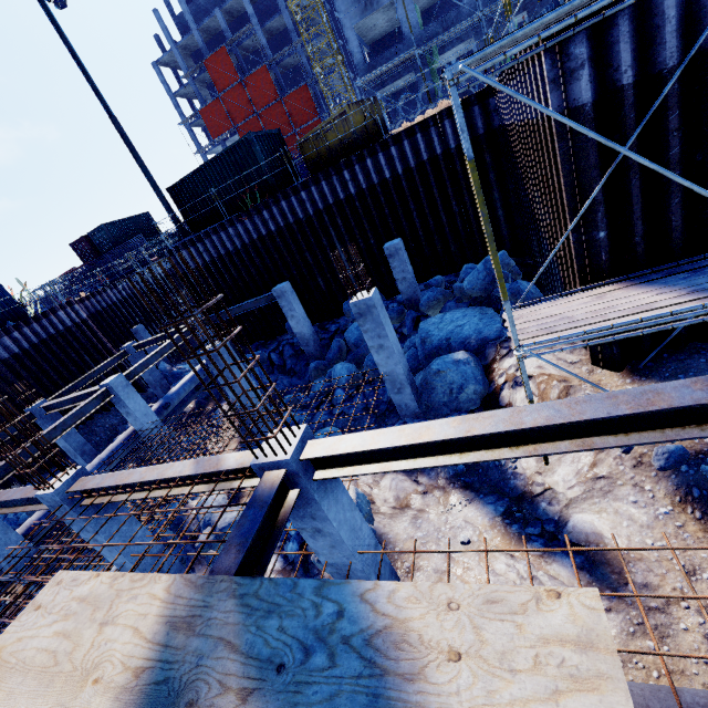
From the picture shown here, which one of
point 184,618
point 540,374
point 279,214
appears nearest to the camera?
point 184,618

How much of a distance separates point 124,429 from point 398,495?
58.4 ft

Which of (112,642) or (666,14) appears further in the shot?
(666,14)

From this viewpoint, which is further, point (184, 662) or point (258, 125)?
point (258, 125)

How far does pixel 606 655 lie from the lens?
1.79 meters

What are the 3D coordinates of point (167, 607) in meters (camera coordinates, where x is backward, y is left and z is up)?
(-3.16, 1.66, -2.27)

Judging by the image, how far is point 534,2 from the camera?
2123 centimetres

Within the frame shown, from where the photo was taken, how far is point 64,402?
13922 mm

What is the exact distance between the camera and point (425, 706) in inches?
75.0

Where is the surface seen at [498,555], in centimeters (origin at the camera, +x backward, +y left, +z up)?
(-586, -239, -334)

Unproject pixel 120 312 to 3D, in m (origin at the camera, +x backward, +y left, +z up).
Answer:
(-27.66, 18.28, 3.24)

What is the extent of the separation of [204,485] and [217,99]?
58296 millimetres

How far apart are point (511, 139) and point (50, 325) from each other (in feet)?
78.4

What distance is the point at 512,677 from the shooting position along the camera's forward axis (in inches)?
73.3

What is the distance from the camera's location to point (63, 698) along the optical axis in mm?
2816

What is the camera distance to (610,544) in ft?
16.9

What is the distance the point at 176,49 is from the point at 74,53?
149ft

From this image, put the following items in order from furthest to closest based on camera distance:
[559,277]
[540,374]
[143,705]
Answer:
[559,277] > [540,374] > [143,705]

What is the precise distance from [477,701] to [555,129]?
283 inches

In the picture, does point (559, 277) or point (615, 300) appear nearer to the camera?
point (615, 300)

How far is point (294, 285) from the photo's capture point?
17.1m

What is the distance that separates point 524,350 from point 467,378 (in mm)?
3309

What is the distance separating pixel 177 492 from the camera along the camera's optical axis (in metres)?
5.44
